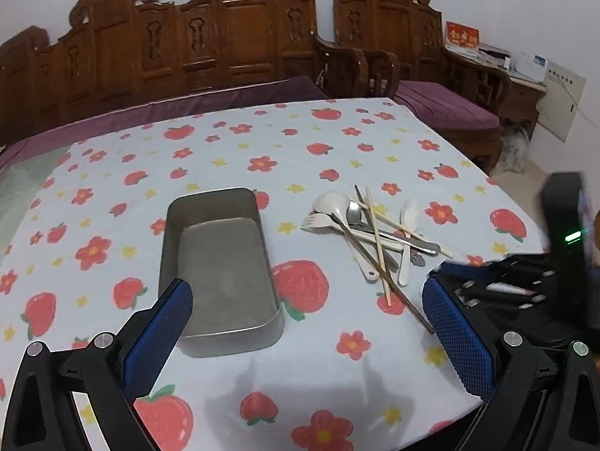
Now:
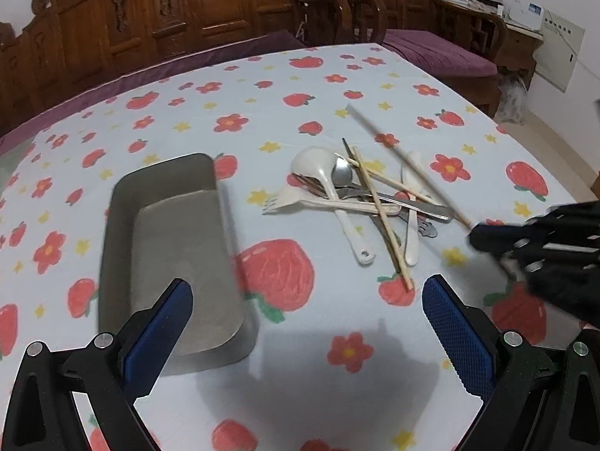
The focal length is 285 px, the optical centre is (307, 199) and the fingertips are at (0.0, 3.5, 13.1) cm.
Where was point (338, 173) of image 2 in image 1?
[350, 214]
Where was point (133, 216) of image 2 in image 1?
[179, 232]
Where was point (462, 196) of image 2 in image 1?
[448, 236]
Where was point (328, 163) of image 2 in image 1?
[343, 205]
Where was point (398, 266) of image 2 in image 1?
[392, 286]
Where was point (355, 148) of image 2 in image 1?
[365, 193]
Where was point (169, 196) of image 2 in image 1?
[211, 219]
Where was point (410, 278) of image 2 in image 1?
[401, 295]
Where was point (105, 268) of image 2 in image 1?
[162, 272]
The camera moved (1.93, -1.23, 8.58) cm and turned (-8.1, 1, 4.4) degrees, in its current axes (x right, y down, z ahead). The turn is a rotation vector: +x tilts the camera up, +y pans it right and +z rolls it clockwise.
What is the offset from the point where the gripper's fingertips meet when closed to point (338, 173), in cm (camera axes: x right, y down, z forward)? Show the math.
In image 1: (350, 214)
Lens distortion: small
With the camera's turn undone = (350, 214) rotated by (8.1, -1, -4.4) degrees = (345, 171)
Shift in x = 345 − 338 = 7 px, too small to triangulate
Depth by eye ≈ 32.1 cm
Right of the camera = (x − centre x) × depth ÷ focal length = (338 − 307) × 32.1 ÷ 285 = 3.5 cm
Down from the camera = (y − centre y) × depth ÷ focal length = (173 − 199) × 32.1 ÷ 285 = -2.9 cm
From the fingertips = (right, down, depth) − fingertips = (3.5, -2.9, 32.1) − (0.0, 3.5, 13.1) = (3.5, -6.4, 19.0) cm
If I closed now, would that point be between the fingertips? no
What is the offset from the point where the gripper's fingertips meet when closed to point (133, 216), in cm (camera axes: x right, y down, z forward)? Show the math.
In image 1: (179, 232)
Lens distortion: too large to triangulate
Depth by eye ≈ 29.2 cm
Right of the camera ≈ -20.6 cm
Down from the camera ≈ 2.0 cm
From the fingertips = (right, down, depth) − fingertips = (-20.6, 2.0, 29.2) − (0.0, 3.5, 13.1) = (-20.6, -1.5, 16.1) cm
If I closed now, would that point be between the fingertips? no
